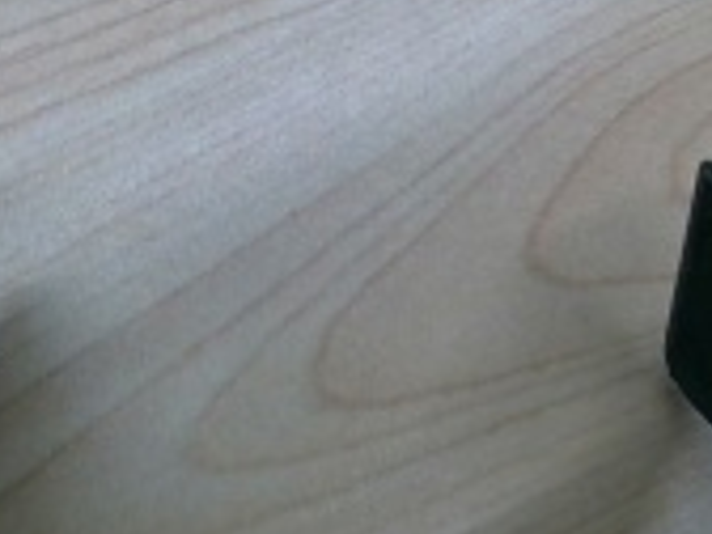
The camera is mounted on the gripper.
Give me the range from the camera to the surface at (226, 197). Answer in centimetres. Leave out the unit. 11.0
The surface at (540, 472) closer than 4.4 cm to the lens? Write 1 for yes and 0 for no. 0
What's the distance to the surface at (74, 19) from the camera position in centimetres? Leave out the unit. 11.6
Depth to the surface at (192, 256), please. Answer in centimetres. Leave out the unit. 10.6
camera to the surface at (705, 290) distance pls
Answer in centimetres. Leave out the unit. 9.2
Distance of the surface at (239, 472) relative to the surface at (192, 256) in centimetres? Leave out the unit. 2.5
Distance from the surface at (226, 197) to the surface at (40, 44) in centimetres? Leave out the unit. 3.2
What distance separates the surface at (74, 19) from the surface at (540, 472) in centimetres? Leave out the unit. 8.0
